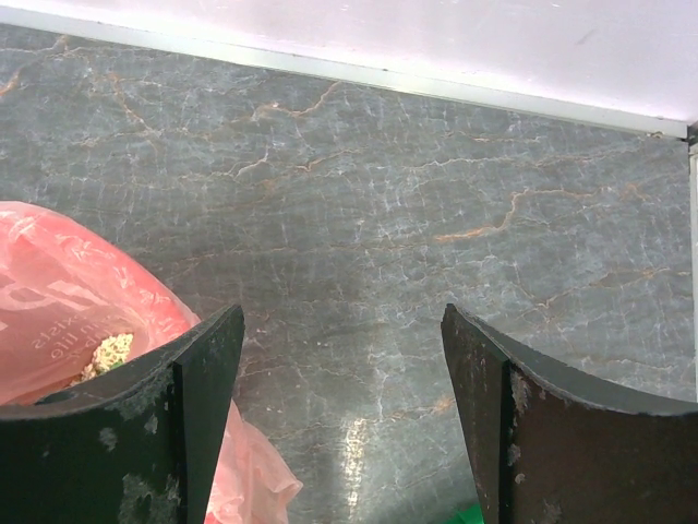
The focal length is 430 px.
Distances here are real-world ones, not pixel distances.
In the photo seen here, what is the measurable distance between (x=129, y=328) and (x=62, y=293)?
0.10 meters

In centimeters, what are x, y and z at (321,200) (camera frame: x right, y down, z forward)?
(-2.7, -6.5, 44.9)

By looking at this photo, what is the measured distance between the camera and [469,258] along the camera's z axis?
448mm

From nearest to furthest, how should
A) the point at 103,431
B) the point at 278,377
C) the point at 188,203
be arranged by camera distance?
the point at 103,431 < the point at 278,377 < the point at 188,203

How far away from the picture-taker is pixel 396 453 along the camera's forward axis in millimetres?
404

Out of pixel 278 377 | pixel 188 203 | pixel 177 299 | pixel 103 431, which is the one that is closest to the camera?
pixel 103 431

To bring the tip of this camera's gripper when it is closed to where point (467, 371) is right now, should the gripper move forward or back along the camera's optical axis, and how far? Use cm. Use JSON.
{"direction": "back", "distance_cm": 2.8}

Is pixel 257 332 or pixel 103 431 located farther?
pixel 257 332

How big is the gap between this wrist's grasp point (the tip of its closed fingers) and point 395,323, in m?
0.29

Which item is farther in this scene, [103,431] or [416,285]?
[416,285]

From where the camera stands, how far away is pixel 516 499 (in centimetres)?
8.8

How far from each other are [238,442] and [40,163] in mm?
399

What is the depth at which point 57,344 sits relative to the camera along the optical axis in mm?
340

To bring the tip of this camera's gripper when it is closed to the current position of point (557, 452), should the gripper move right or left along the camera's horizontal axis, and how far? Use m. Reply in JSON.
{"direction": "right", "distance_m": 0.038}

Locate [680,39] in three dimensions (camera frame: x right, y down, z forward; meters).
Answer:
(0.321, -0.215, 0.408)

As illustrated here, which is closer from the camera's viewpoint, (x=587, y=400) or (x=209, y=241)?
(x=587, y=400)

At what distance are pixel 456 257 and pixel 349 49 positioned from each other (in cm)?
26.1

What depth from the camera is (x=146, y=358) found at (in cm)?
9.8

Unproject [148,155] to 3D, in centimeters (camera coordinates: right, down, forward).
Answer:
(-20.8, -11.2, 44.4)

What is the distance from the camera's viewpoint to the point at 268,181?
0.45 metres

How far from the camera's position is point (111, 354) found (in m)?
0.38

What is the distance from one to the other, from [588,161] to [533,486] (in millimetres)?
495

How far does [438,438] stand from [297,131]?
34.7 cm

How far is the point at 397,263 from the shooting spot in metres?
0.44

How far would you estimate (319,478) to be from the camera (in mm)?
394

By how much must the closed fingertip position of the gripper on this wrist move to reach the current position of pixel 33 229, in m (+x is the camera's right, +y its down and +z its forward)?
(-0.149, -0.034, 0.053)

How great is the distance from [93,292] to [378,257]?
0.26 meters
